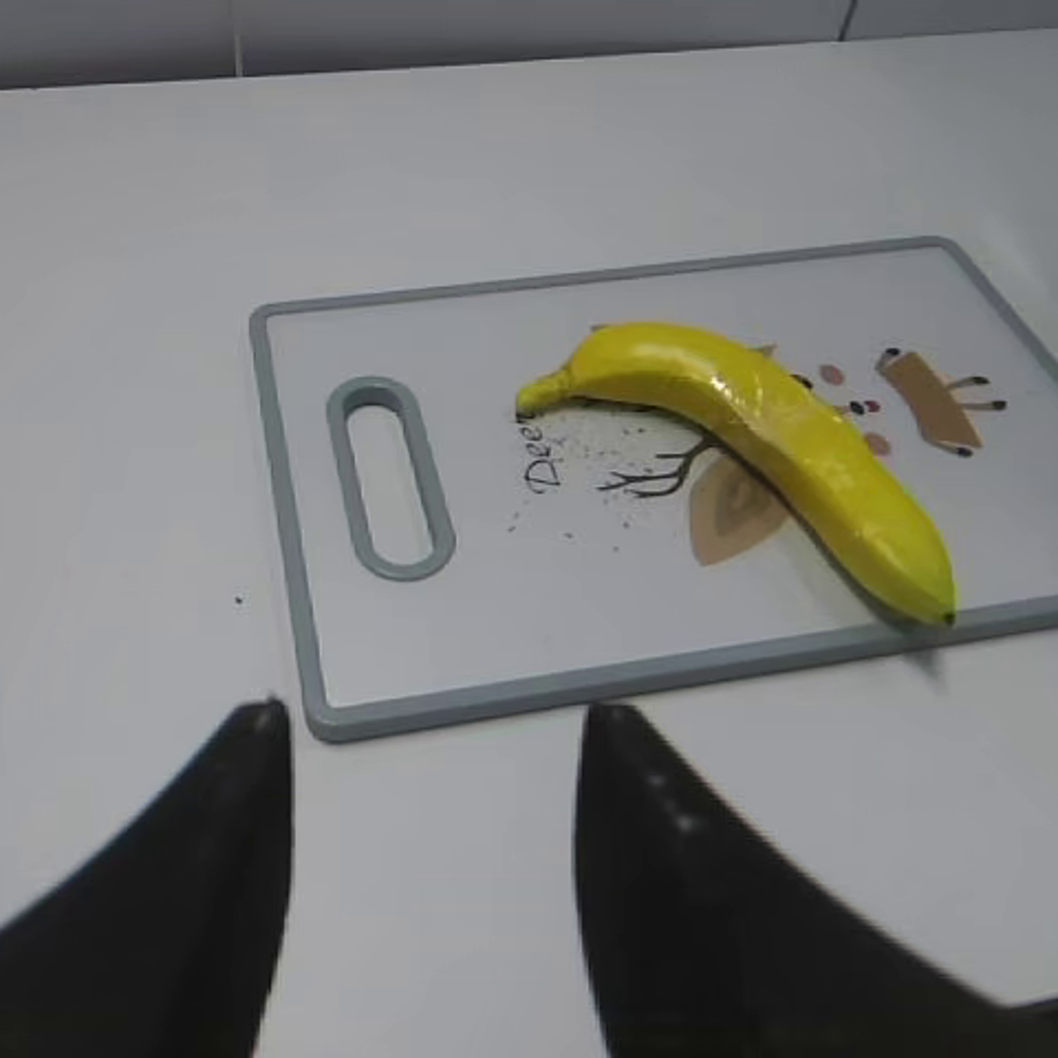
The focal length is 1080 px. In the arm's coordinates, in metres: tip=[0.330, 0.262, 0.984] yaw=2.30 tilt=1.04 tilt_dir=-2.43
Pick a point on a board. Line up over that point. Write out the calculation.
Board: at (366, 715)
Where the gripper would land: below the picture
Error right in the picture ~ -0.010 m
Error up in the picture ~ 0.123 m
Picture right, in the arm's axes = (cos(yaw), sin(yaw)) = (cos(2.30), sin(2.30)) = (-0.666, 0.746)
Picture up, in the arm's axes = (-sin(yaw), cos(yaw)) = (-0.746, -0.666)
Move = error right * picture right + error up * picture up = -0.010 * (-0.666, 0.746) + 0.123 * (-0.746, -0.666) = (-0.085, -0.089) m
Goal = tip + move = (0.330, 0.262) + (-0.085, -0.089) = (0.245, 0.173) m
Distance to move = sqrt((-0.085)**2 + (-0.089)**2) = 0.123 m
Lined up already (within 0.02 m)? 0.123 >= 0.02, so no
